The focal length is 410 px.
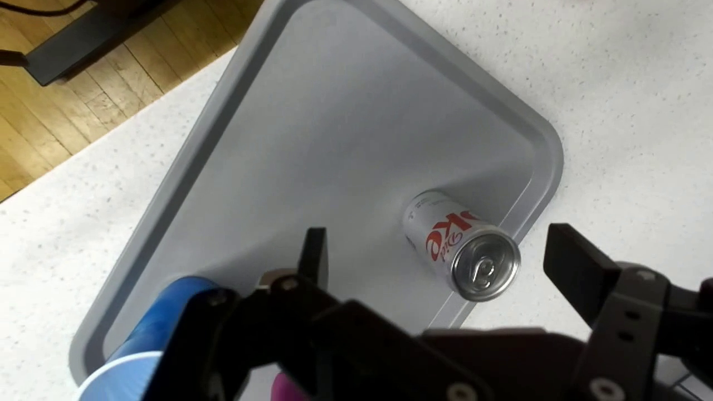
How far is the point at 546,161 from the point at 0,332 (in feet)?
1.616

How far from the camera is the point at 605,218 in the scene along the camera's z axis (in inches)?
17.06

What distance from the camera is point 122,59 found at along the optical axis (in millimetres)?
1054

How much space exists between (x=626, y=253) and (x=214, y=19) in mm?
1062

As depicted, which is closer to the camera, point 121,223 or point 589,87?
point 121,223

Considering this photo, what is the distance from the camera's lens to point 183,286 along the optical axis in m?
0.331

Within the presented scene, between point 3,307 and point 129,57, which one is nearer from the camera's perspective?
point 3,307

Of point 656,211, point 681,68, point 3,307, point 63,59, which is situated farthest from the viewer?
point 63,59

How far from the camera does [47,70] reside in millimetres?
965

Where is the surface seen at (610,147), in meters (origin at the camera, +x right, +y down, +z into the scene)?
(0.251, -0.048, 0.408)

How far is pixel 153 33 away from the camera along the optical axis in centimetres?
105.2

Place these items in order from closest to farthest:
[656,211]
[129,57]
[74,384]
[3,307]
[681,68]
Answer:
[3,307]
[74,384]
[681,68]
[656,211]
[129,57]

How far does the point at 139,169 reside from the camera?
0.317 meters

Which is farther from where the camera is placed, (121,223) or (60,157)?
(60,157)

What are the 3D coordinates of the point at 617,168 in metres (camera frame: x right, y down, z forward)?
(0.264, -0.028, 0.418)

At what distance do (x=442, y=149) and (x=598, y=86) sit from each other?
165 millimetres

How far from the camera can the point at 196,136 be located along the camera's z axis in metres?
0.303

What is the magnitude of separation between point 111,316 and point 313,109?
0.238 meters

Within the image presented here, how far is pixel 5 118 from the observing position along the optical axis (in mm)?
1033

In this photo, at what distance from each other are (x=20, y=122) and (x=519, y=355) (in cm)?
133.7

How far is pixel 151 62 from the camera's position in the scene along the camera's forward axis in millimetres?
1070

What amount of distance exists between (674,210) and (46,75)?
1.247 meters

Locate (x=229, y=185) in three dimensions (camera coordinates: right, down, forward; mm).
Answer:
(-107, -8, 333)
